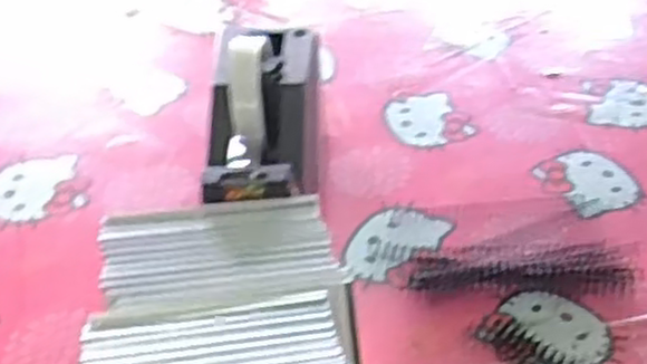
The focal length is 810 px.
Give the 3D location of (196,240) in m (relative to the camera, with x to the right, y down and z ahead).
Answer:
(-0.075, 0.036, 0.505)

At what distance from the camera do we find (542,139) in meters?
0.68

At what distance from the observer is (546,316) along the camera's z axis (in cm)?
52.9

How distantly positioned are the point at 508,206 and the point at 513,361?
0.15m

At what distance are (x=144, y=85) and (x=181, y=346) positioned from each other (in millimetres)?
390

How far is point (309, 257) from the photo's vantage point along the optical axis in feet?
1.59

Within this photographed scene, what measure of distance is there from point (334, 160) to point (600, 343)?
27.1 cm

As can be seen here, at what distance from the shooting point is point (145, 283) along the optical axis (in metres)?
0.48

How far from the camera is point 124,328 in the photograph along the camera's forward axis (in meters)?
0.46

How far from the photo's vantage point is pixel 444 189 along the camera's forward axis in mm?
637

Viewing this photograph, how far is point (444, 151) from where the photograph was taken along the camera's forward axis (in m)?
0.68

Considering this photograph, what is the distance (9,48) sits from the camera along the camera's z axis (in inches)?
33.77

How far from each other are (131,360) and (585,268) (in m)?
0.31

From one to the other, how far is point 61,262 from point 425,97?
0.34m

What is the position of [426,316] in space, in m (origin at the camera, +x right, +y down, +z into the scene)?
(0.070, 0.091, 0.536)

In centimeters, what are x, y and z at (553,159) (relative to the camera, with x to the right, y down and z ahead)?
(19.1, -2.0, 65.4)

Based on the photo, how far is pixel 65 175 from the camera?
2.234 feet

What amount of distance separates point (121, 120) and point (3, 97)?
11.8cm
